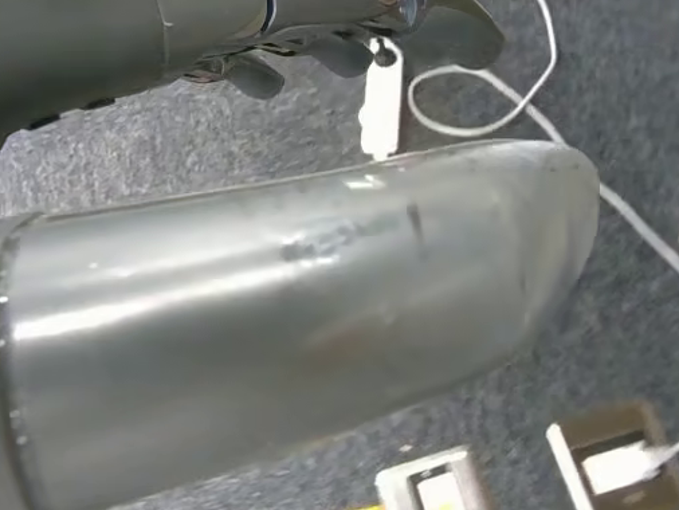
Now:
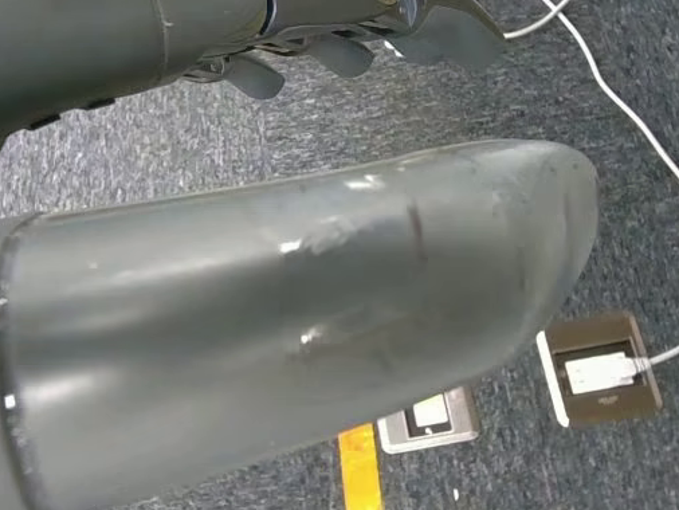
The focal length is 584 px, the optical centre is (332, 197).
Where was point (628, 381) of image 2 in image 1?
[652, 474]
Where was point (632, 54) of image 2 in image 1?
[602, 138]
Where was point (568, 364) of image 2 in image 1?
[588, 461]
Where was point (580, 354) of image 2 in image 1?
[599, 448]
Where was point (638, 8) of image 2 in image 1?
[600, 95]
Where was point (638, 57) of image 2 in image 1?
[608, 140]
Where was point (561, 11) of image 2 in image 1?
[530, 102]
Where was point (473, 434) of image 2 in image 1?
out of view
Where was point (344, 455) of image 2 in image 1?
out of view
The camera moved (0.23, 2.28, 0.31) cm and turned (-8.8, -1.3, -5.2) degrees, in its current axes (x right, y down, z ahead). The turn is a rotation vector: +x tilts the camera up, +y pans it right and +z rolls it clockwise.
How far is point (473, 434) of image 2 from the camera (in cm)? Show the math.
Match in image 1: out of view, so can't triangulate
Depth by eye ≈ 64.4 cm
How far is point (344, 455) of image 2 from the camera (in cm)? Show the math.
Match in image 1: out of view, so can't triangulate
Depth by eye ≈ 66.1 cm
